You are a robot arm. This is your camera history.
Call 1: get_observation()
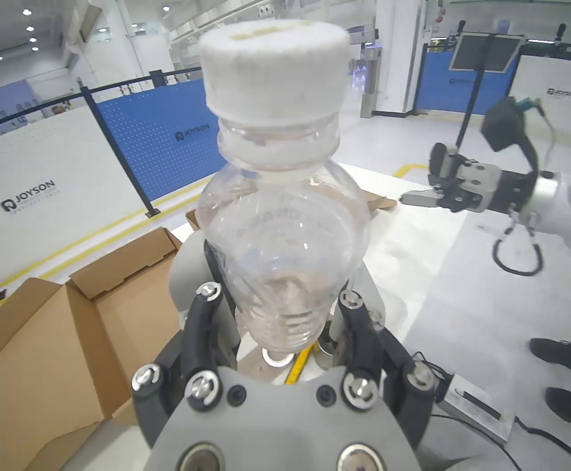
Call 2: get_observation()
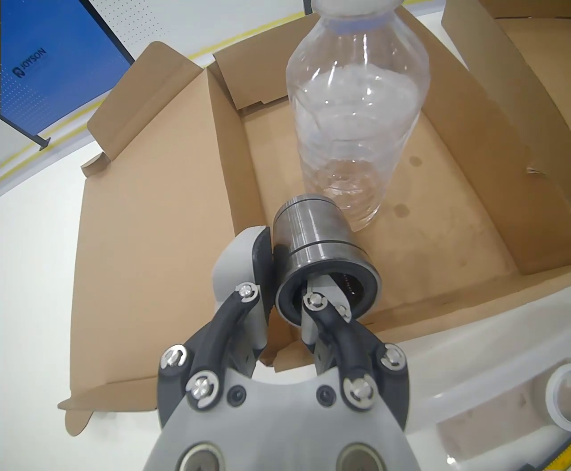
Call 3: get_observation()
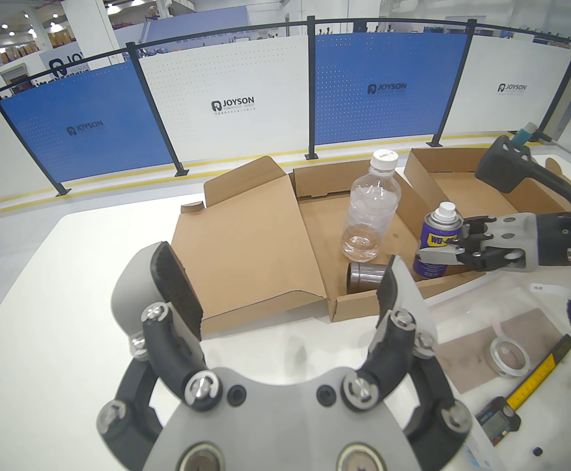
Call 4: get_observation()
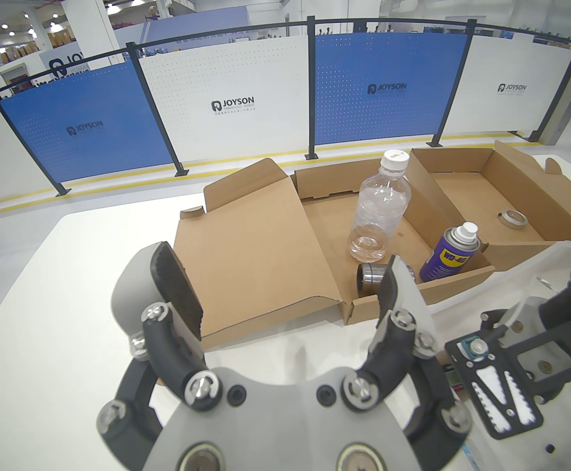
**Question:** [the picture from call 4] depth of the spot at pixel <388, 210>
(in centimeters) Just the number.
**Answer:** 28.1

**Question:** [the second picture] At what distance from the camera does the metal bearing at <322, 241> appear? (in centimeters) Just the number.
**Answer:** 10.7

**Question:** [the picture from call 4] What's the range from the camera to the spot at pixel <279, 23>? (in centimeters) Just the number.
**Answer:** 158.3

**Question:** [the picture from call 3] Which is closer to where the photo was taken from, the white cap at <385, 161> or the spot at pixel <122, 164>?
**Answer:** white cap at <385, 161>

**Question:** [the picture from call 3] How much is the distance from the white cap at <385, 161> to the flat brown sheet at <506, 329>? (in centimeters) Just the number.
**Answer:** 29.3

